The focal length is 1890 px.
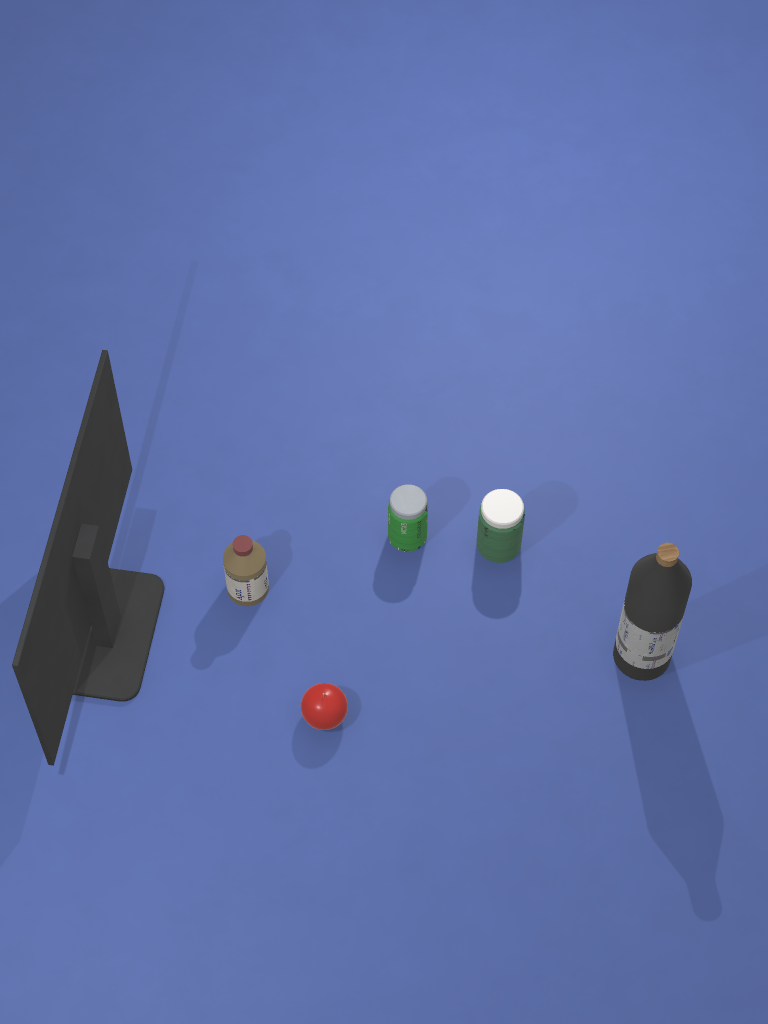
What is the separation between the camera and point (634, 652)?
2797 mm

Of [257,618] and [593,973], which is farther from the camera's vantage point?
[257,618]

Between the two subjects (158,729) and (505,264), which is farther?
(505,264)

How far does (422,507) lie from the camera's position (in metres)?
2.891

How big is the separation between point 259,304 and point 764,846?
1242 mm

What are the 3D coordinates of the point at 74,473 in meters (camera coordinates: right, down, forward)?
(-0.427, -0.053, 2.606)

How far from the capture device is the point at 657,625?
8.894ft

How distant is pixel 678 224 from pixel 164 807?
1383mm

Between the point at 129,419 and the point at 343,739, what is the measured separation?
0.678 metres

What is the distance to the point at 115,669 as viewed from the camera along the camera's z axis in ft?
9.382

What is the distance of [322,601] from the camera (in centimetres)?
293.3

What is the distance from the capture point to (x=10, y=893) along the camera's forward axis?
2.685 metres

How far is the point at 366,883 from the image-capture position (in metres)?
2.693

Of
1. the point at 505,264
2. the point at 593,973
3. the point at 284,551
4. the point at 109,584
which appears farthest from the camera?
the point at 505,264

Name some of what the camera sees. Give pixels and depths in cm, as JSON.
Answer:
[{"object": "bottle", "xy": [246, 571], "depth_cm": 284.5}]

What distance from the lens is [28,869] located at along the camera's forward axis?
2.704 metres

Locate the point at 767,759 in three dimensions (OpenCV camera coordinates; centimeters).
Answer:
(56.7, 36.6, 279.5)

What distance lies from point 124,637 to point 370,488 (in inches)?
18.32
